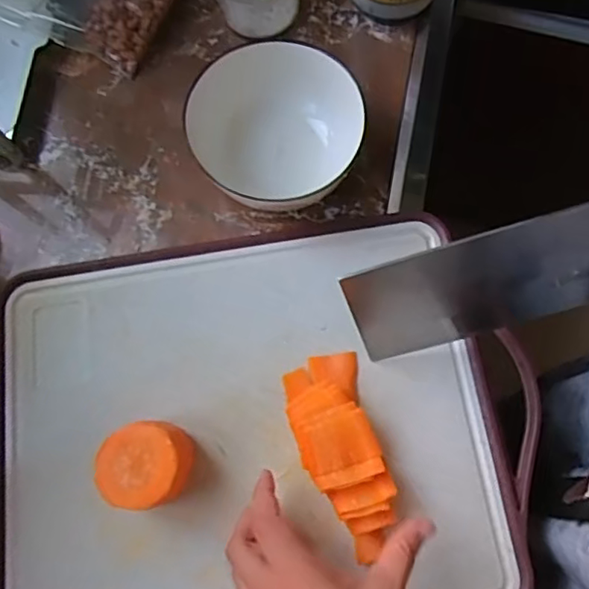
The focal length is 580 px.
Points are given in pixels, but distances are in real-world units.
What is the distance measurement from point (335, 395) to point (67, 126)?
1.115ft

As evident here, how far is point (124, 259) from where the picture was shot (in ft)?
1.547

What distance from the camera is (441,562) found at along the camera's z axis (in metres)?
0.412

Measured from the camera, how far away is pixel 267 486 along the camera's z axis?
37.7 centimetres

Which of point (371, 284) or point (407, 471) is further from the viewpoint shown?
point (407, 471)

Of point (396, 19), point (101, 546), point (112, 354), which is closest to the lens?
point (101, 546)

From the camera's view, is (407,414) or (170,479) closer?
(170,479)

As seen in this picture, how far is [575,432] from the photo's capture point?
0.485m

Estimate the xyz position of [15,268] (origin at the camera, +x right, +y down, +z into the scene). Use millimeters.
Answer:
(-228, -23, 496)

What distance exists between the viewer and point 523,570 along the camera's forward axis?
0.404 meters

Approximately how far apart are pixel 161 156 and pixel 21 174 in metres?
0.121

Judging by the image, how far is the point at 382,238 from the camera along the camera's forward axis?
46.5cm

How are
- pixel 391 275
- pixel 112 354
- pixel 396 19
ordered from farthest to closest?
pixel 396 19
pixel 112 354
pixel 391 275

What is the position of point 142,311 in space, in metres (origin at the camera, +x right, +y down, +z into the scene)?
(-0.118, 0.012, 0.465)

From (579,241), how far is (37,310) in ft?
1.323

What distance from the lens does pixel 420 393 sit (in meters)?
0.439

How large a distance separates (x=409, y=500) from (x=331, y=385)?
98mm

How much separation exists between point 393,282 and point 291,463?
0.160m

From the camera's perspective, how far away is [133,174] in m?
0.510

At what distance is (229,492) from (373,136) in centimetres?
31.4

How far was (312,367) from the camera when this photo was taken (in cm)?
43.7

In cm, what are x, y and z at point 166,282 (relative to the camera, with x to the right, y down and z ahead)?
(-10.0, -1.0, 46.9)

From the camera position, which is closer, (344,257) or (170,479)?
(170,479)
